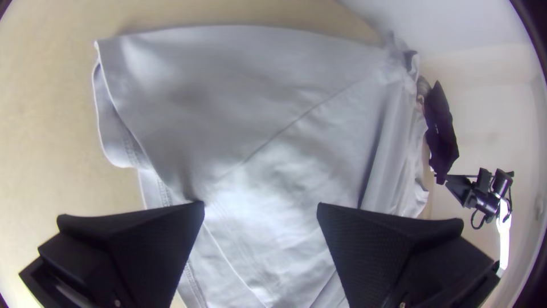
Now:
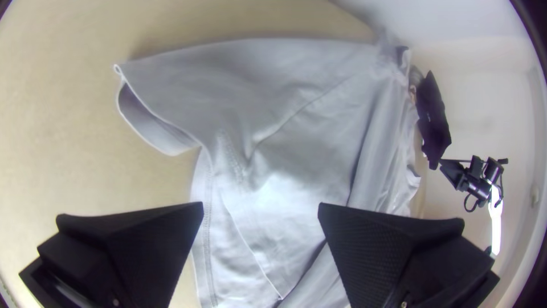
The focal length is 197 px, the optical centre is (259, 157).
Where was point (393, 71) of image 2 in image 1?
[402, 76]
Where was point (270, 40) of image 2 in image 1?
[270, 31]
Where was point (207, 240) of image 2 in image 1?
hidden
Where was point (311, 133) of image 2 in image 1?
[315, 137]
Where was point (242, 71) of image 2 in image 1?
[235, 60]
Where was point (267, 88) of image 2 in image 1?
[264, 82]
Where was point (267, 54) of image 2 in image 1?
[265, 45]
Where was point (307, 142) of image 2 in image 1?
[310, 147]
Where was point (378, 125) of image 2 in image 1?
[387, 134]
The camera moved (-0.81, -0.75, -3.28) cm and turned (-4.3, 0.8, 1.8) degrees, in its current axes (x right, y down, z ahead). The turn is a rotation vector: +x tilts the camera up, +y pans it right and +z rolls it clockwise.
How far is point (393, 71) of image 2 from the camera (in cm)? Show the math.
Same point in image 1: (402, 76)
Lens distortion: too large to triangulate
Depth by eye ~ 30.7 cm
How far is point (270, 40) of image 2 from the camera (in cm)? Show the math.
Same point in image 1: (270, 31)
Lens distortion: too large to triangulate
Depth by eye ~ 18.6 cm
